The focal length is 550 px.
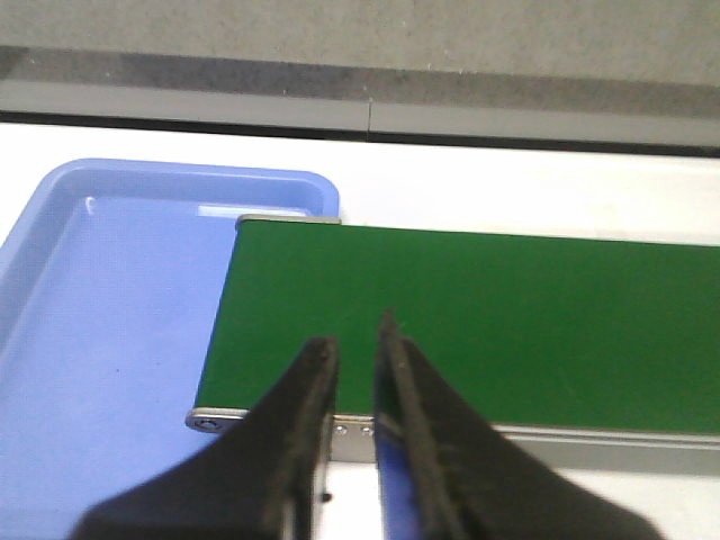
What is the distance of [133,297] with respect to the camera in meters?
0.448

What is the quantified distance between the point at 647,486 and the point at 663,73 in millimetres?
377

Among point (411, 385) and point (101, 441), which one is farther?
point (101, 441)

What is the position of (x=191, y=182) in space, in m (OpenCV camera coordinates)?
(-0.154, -0.057, 0.503)

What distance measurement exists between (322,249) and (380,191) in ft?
0.492

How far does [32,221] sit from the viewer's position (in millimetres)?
456

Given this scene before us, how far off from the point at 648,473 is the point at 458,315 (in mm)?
170

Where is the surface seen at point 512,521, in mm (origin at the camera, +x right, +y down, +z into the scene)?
(16, 28, 57)

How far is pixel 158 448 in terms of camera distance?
37.4cm

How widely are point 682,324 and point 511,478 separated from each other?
1.225ft

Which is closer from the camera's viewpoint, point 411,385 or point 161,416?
point 411,385

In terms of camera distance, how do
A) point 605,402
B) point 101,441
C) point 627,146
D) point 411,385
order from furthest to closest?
point 627,146
point 101,441
point 605,402
point 411,385

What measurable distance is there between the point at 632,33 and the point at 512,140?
15.0cm

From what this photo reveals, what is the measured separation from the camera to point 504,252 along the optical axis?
0.413 metres

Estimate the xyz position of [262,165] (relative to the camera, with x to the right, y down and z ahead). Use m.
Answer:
(-0.099, -0.080, 0.555)

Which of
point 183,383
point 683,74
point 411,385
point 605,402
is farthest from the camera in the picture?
point 683,74

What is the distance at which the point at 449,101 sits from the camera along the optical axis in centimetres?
55.1

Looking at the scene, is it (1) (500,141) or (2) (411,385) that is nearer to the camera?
(2) (411,385)

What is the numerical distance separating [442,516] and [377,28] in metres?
0.548

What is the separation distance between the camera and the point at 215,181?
502mm

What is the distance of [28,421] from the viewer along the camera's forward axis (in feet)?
1.253

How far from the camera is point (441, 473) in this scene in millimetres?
68

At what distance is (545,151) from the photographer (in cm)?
59.3
